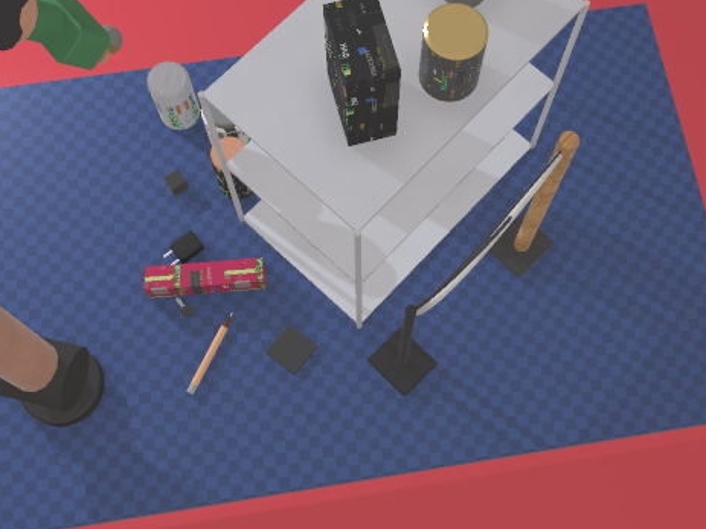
Estimate how far from the lens the can at (452, 51) is.
(A) 30 centimeters
(B) 71 centimeters
(C) 110 centimeters
(D) 47 centimeters
=> C
Estimate how far from the lens the tile at (292, 349) is.
(A) 251 centimeters
(B) 408 centimeters
(C) 154 centimeters
(D) 664 centimeters
=> C
Estimate how far from the lens the plug at (185, 247) is.
(A) 158 centimeters
(B) 80 centimeters
(C) 41 centimeters
(D) 21 centimeters
=> A
Estimate how far from the lens the spot at pixel (494, 177) is.
(A) 163 centimeters
(B) 47 centimeters
(C) 88 centimeters
(D) 25 centimeters
=> A
Estimate how far from the lens the box at (362, 69) is.
(A) 104 centimeters
(B) 72 centimeters
(C) 51 centimeters
(D) 35 centimeters
=> A
Estimate how far from the lens the spot at pixel (639, 64) is.
(A) 1720 centimeters
(B) 170 centimeters
(C) 795 centimeters
(D) 368 centimeters
=> B
Compared to the spot at pixel (73, 372), how much farther from the lens is the spot at pixel (679, 509)?
(A) 10 centimeters
(B) 76 centimeters
(C) 20 centimeters
(D) 39 centimeters
=> B
